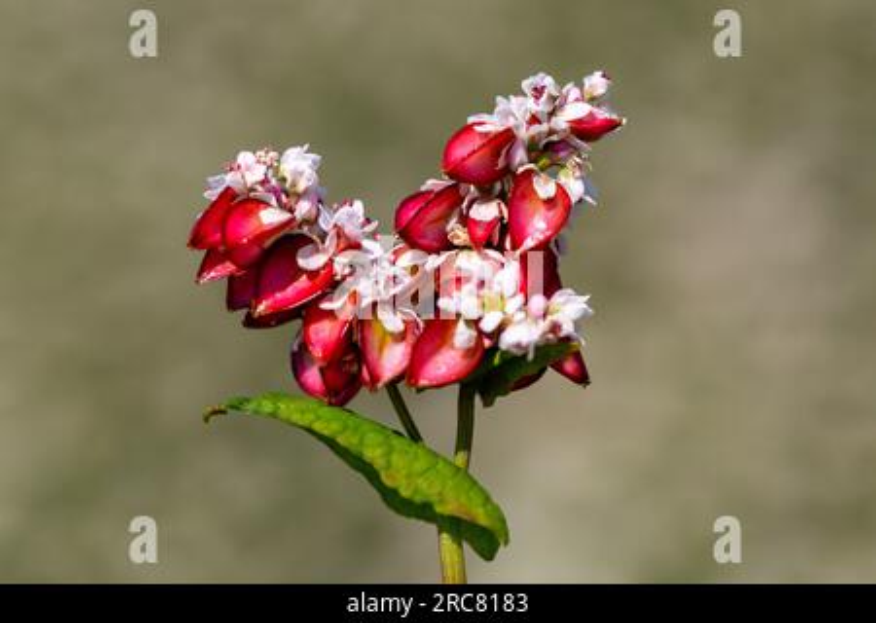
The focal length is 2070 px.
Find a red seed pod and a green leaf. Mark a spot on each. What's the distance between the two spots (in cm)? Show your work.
Red seed pod: at (287, 277), depth ≈ 16.0 cm
Green leaf: at (392, 468), depth ≈ 15.6 cm
Gap in the image plane ≈ 1.7 cm
Depth gap = 16.0 − 15.6 = 0.4 cm
Distance = √(gap in the image plane² + depth gap²) = √(1.7² + 0.4²) = 1.7 cm
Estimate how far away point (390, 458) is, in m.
0.156
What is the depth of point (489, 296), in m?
0.154
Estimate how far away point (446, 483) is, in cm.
15.6
